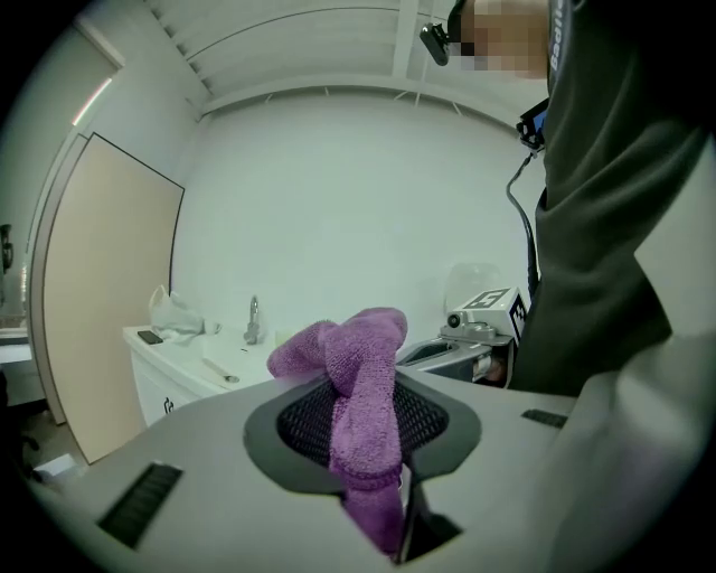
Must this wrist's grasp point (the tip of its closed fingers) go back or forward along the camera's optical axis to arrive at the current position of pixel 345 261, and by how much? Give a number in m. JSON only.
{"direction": "forward", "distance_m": 0.756}

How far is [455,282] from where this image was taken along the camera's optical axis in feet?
2.652

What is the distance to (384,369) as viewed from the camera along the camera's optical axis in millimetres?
75

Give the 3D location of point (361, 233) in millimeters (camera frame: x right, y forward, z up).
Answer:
(13, 870, 277)

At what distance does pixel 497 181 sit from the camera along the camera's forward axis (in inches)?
34.44

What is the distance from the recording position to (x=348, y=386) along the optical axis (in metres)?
0.078

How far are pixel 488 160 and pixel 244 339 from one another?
1.977m

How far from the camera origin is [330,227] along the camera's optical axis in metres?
0.876

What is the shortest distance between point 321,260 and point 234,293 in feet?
1.891

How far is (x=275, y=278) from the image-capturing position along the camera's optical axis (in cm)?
87.3

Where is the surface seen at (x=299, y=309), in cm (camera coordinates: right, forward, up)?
(-31.9, 86.3, -12.7)

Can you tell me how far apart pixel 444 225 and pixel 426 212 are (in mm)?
126

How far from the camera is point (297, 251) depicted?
2.872 ft

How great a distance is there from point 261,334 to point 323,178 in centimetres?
97.3

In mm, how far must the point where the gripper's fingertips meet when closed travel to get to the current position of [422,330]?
817

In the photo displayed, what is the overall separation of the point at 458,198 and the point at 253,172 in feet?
4.385

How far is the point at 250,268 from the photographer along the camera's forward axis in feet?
2.881

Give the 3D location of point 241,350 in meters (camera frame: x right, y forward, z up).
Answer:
(-0.638, 0.770, -0.353)

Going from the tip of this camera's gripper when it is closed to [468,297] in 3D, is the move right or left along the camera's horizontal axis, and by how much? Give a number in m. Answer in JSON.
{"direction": "right", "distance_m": 0.562}

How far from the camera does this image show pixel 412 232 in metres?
0.865

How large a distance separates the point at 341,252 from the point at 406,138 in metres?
0.914

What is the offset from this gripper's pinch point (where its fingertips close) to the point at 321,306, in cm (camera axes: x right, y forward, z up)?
(-20.4, 75.0, -5.3)
